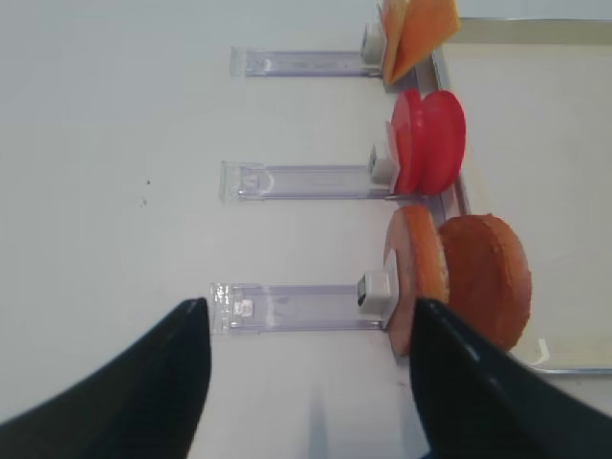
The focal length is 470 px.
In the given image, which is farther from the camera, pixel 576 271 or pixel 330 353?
pixel 576 271

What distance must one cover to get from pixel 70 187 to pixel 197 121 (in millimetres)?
122

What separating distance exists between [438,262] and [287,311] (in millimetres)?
129

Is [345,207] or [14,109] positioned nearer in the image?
[345,207]

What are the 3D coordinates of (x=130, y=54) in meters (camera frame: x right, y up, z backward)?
(-0.180, 0.157, -0.481)

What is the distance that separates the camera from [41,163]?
407 millimetres

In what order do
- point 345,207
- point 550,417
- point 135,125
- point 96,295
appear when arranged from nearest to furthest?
point 550,417
point 96,295
point 345,207
point 135,125

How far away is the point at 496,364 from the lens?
0.08m

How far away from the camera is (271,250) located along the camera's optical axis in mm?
369

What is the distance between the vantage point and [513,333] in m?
0.26

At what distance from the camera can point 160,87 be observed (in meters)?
0.46

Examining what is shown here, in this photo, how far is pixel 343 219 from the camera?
38.6cm

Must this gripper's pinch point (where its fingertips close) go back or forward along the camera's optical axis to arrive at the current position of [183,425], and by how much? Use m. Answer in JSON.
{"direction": "back", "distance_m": 0.022}

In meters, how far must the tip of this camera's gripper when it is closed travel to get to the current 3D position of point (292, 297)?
0.23

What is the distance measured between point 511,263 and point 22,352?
323 mm

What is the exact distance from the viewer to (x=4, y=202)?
1.266 feet

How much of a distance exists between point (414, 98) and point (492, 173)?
4.39 inches

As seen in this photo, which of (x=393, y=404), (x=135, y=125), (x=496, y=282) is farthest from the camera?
(x=135, y=125)

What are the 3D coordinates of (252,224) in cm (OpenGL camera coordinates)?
(-4.4, -1.3, -38.1)

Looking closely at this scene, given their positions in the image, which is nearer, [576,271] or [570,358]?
[570,358]

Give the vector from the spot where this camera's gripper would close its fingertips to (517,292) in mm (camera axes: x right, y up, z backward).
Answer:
(115, -18, -139)

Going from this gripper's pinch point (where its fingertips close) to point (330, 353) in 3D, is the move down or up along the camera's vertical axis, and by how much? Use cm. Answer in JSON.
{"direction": "down", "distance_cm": 7.4}

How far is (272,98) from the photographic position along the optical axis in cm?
45.3

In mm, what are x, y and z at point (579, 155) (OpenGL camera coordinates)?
(244, 47, -425)

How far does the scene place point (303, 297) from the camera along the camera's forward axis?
0.35m

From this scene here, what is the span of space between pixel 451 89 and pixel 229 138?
0.22m

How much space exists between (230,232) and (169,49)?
0.23 m
